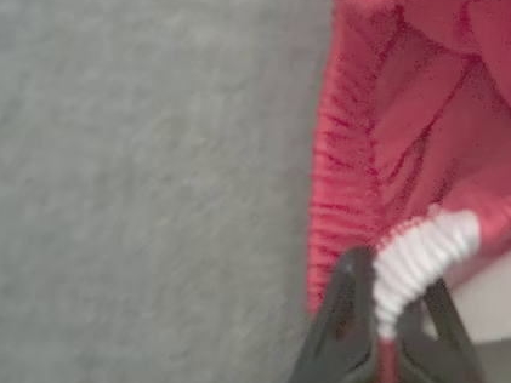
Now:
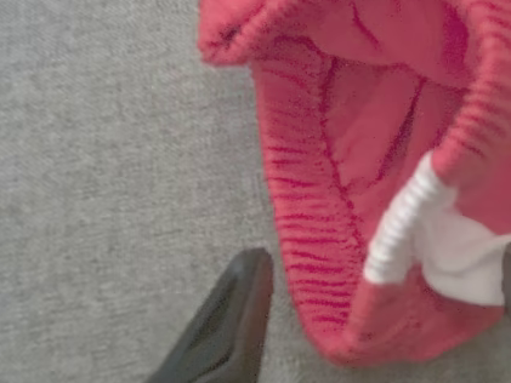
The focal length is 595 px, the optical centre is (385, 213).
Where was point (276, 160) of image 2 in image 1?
moved
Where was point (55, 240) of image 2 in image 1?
out of view
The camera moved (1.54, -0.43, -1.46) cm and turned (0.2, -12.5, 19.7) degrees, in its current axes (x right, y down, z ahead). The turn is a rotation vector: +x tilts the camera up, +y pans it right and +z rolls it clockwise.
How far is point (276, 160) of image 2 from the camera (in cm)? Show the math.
Match in image 1: it moved, so can't triangulate
Estimated depth ≈ 11.8 cm
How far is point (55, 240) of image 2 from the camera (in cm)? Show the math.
Match in image 1: out of view, so can't triangulate
Estimated depth ≈ 12.4 cm
